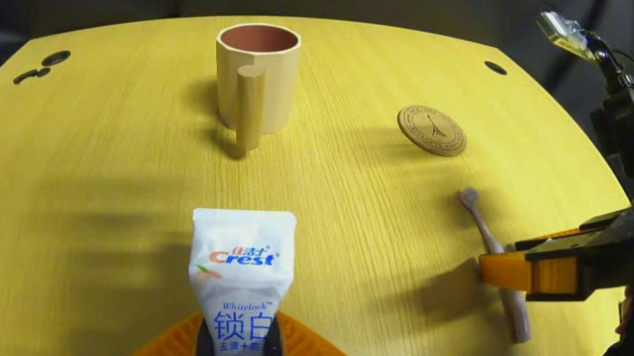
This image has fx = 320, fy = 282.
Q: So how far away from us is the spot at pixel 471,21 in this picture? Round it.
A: About 0.58 m.
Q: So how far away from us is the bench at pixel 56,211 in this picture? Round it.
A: About 0.21 m.
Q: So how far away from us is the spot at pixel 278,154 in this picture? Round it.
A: About 0.30 m.
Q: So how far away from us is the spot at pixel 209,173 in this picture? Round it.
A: About 0.27 m.
